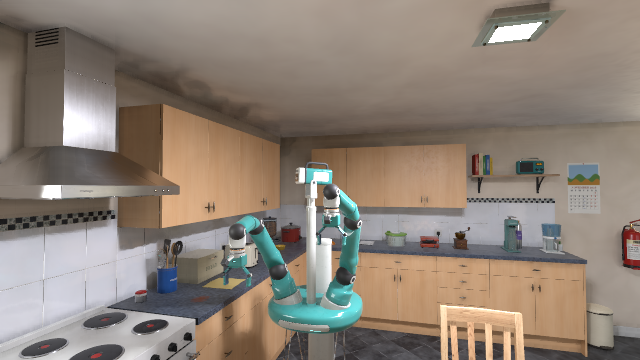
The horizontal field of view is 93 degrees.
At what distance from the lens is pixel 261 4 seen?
117.8cm

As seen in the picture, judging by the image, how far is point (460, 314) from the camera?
170.7cm

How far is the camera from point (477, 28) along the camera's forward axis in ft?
4.46

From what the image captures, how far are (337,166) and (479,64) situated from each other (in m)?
2.19

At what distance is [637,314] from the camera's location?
3234 millimetres

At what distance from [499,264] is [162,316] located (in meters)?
3.01

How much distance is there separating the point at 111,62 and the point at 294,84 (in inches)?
40.94

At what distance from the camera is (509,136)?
3582mm

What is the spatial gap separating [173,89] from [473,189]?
334.0 cm

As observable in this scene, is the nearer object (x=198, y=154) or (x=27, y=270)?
(x=27, y=270)

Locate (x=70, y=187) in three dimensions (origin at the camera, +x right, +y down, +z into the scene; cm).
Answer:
(-90.7, 2.7, 111.0)

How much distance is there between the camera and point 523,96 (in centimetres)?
238.4

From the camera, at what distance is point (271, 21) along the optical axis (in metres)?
1.30

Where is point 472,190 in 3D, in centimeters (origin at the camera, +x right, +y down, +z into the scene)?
(183.4, 12.6, 367.1)

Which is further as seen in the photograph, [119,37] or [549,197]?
[549,197]

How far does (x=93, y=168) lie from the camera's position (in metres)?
1.30

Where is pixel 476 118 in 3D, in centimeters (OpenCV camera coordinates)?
(161.3, -63.4, 314.6)

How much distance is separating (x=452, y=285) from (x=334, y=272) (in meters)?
1.25

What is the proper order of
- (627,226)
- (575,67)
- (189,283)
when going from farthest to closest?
(627,226)
(189,283)
(575,67)

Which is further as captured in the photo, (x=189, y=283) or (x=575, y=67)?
(x=189, y=283)

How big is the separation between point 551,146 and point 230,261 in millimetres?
3784

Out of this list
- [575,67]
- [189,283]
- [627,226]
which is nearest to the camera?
[575,67]

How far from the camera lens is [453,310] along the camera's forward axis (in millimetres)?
1714
